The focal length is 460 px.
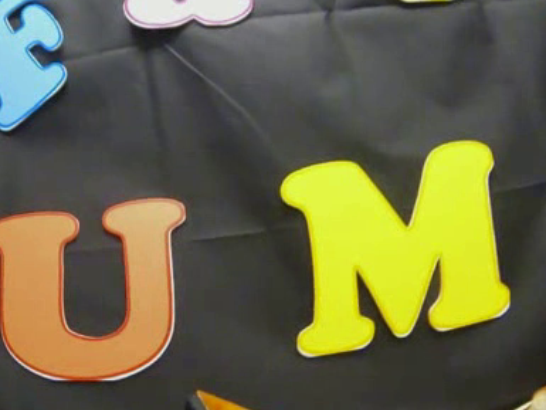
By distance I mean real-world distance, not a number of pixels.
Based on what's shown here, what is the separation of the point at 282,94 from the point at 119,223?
0.31 m

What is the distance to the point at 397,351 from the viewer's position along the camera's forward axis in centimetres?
56.0

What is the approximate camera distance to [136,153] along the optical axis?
60.7 cm

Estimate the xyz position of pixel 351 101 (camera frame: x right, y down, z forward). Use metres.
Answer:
(0.121, -0.162, 0.634)

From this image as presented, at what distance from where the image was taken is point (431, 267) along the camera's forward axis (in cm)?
58.5

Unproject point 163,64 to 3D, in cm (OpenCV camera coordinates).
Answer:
(-15.0, -24.1, 64.1)

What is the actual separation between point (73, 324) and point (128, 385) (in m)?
0.12

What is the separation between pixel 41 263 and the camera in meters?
0.55

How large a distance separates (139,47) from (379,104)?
37.4 centimetres

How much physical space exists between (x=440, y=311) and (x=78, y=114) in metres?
0.61

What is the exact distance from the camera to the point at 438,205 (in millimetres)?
605

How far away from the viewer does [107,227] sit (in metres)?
0.57

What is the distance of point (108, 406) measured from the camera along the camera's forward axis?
1.671 ft

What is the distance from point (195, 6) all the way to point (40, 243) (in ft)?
1.58

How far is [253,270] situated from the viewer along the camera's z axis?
573 mm

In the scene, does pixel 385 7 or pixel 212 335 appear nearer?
pixel 212 335

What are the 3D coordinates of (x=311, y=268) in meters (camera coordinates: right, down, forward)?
(0.052, 0.089, 0.576)

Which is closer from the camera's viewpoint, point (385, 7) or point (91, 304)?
point (91, 304)

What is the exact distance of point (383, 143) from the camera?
24.48 inches

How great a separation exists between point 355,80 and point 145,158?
33.5cm
